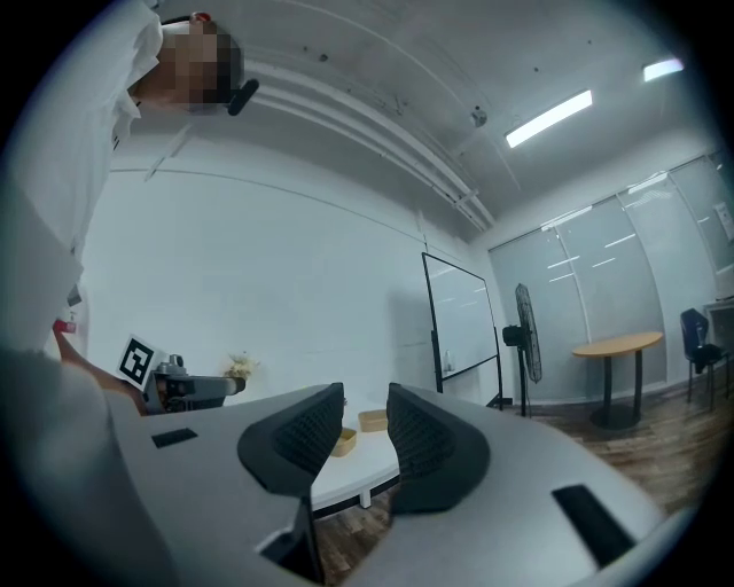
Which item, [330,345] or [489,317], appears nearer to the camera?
[330,345]

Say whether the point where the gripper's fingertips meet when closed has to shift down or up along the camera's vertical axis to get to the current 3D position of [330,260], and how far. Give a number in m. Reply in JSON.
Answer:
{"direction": "up", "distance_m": 0.303}

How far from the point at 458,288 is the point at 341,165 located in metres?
1.65

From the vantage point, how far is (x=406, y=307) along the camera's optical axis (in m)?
1.41

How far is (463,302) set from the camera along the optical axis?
1.40 metres

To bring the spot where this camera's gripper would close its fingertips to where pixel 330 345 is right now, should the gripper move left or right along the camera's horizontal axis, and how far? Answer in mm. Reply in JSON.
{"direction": "left", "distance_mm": 210}

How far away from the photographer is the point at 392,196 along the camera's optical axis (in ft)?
5.94

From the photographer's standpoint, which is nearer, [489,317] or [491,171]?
[489,317]

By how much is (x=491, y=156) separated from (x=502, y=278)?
1.94 metres

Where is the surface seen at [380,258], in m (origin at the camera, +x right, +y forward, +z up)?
(0.102, 1.398, 0.325)

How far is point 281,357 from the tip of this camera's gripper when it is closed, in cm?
86.5

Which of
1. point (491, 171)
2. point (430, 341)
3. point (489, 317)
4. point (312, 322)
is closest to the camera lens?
point (312, 322)

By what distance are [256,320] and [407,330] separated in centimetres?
106.0

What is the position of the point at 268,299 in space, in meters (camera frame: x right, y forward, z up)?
(-0.532, 0.851, -0.011)

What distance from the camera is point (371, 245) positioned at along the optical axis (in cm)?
137.9

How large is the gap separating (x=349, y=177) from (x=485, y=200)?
2457 mm

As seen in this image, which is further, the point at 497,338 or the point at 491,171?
the point at 491,171

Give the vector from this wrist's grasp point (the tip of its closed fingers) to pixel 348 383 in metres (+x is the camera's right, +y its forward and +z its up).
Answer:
(-0.112, 0.859, -0.461)

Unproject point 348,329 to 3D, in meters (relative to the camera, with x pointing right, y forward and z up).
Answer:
(-0.124, 1.065, -0.200)

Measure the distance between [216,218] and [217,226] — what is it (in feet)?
0.20

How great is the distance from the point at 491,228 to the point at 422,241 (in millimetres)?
1607

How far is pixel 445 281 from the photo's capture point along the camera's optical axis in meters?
1.31

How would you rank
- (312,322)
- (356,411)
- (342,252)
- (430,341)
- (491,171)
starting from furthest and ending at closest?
1. (491,171)
2. (430,341)
3. (342,252)
4. (312,322)
5. (356,411)

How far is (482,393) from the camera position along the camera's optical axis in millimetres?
1809

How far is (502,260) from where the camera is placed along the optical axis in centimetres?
224.3

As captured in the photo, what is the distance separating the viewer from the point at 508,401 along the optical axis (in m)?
1.84

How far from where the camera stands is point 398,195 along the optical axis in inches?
74.39
